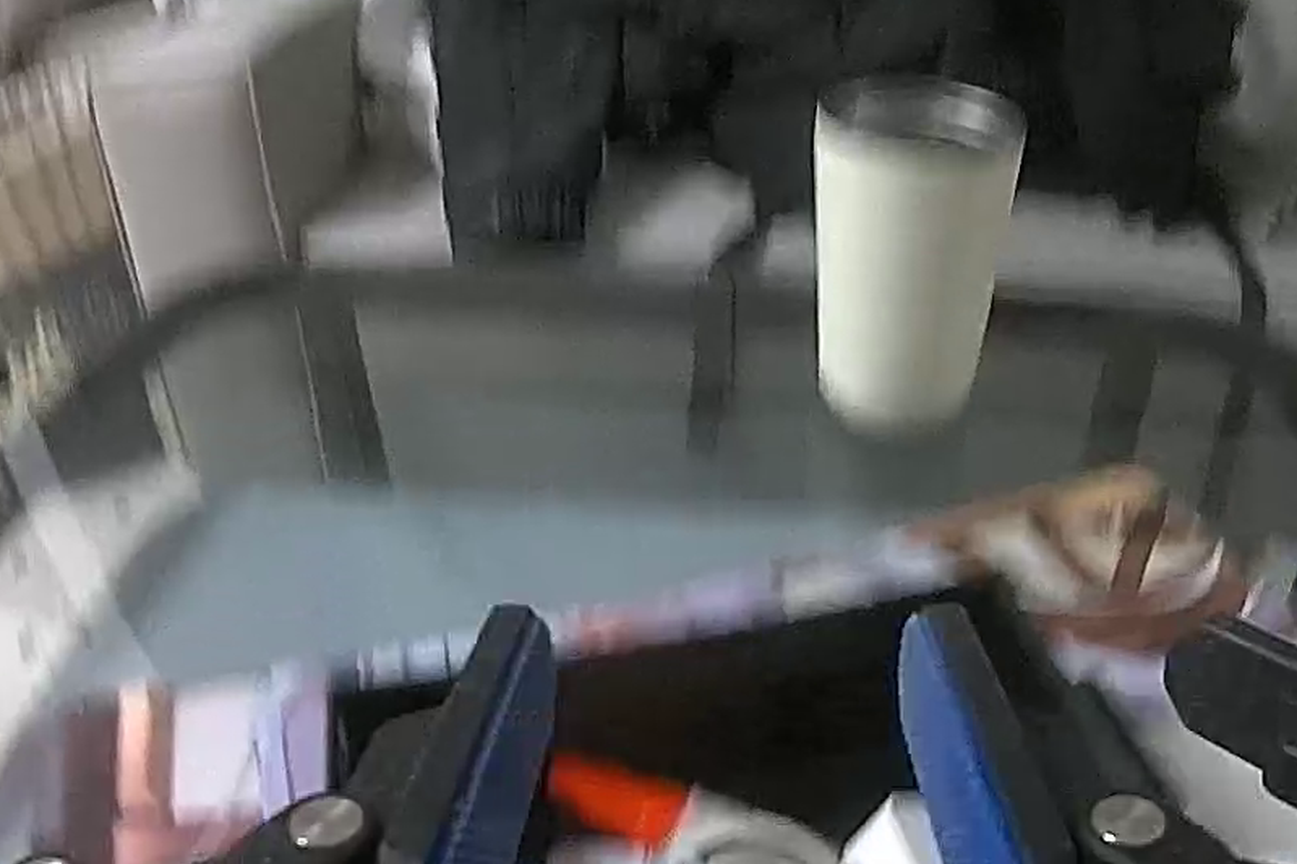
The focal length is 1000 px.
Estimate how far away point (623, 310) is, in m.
0.53
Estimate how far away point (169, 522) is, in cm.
38.5
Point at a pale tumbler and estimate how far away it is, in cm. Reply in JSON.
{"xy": [920, 161], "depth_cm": 35.3}
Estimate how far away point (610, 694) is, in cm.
24.6
